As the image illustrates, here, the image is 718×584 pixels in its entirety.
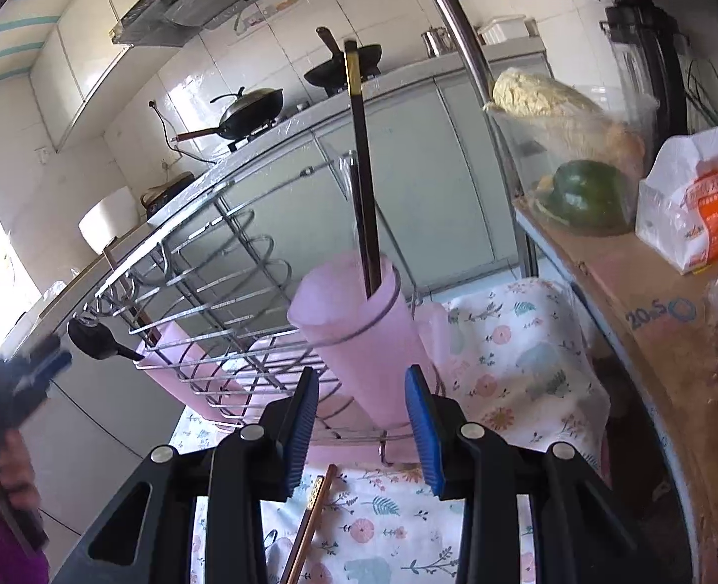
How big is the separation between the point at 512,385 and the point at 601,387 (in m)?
0.09

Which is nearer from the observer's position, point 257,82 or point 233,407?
point 233,407

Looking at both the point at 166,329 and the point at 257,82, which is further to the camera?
the point at 257,82

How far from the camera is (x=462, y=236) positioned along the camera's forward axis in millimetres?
996

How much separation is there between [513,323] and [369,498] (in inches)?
8.14

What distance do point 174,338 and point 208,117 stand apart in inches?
59.51

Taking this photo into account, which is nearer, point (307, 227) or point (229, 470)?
point (229, 470)

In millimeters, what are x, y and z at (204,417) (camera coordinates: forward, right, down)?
(279, -166, 133)

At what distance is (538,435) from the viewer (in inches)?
7.19

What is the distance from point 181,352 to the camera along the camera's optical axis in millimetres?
253

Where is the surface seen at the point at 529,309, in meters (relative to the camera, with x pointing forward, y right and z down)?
(0.268, 0.166, 0.016)

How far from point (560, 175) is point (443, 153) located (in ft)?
1.97

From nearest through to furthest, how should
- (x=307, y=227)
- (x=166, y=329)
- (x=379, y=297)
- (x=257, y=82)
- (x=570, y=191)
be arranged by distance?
(x=379, y=297) < (x=166, y=329) < (x=570, y=191) < (x=307, y=227) < (x=257, y=82)

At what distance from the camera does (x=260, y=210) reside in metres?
0.98

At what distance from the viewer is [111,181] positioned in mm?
1332

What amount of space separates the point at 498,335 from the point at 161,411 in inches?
42.19

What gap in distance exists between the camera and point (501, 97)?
0.32 meters

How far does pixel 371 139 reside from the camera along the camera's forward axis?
2.707 feet

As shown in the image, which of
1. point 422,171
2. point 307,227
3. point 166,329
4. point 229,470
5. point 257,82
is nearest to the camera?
point 229,470

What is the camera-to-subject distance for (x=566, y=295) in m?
0.28

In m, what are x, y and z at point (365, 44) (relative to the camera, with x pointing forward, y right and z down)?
(1.049, 0.023, -1.107)

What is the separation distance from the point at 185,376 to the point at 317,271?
6.99 inches

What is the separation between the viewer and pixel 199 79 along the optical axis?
113.3cm
